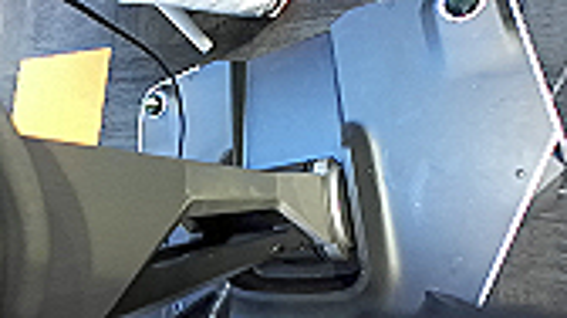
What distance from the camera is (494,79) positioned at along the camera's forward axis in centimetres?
35.8

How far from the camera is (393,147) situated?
39.0 centimetres

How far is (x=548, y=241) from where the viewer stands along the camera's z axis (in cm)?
52.7

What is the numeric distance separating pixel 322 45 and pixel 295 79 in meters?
0.08

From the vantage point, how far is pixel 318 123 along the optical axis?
476 millimetres

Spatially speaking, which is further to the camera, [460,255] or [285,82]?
[285,82]

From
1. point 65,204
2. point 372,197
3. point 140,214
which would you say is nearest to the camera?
point 65,204

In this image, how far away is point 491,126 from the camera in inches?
13.73

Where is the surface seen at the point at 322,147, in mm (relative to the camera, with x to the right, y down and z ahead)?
(73, -23, 460)

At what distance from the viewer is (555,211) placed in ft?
1.73

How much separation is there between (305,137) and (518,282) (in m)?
0.48

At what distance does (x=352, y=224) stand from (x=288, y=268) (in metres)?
0.14

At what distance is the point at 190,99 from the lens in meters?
0.57

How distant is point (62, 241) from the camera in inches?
3.81

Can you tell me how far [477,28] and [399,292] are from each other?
1.137 ft

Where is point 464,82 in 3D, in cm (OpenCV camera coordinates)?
(23.9, -10.0, 37.1)

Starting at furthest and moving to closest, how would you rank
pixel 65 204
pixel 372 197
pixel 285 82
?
pixel 285 82 → pixel 372 197 → pixel 65 204

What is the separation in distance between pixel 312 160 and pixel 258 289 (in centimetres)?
19.9

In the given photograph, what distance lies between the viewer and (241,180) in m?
0.21

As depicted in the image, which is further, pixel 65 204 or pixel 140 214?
pixel 140 214

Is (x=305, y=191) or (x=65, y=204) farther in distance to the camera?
(x=305, y=191)

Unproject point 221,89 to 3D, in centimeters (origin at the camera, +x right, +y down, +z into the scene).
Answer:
(-10.0, -13.2, 54.3)

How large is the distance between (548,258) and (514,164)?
0.34 metres
